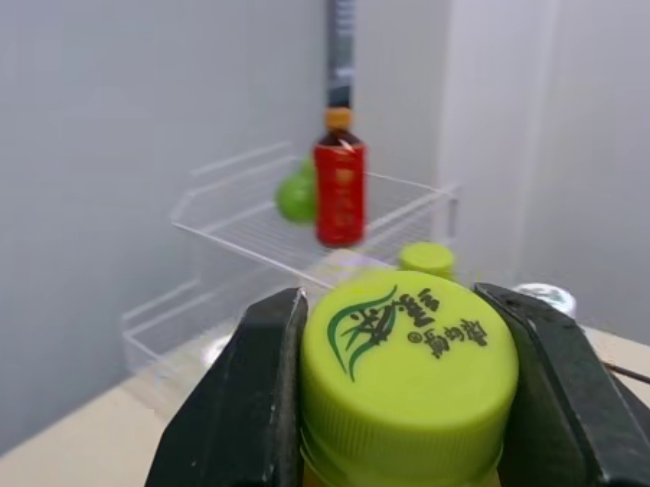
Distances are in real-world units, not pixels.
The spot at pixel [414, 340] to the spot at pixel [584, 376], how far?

Approx. 2.2 cm.

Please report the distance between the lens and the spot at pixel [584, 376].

Approx. 6.7 cm.

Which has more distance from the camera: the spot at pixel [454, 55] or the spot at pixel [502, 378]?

The spot at pixel [454, 55].

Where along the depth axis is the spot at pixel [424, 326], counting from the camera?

Approx. 8.1 cm.

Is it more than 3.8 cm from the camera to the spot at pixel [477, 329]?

Yes.

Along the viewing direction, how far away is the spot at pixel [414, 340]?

Approx. 7.8 cm.

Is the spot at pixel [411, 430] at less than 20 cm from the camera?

Yes.

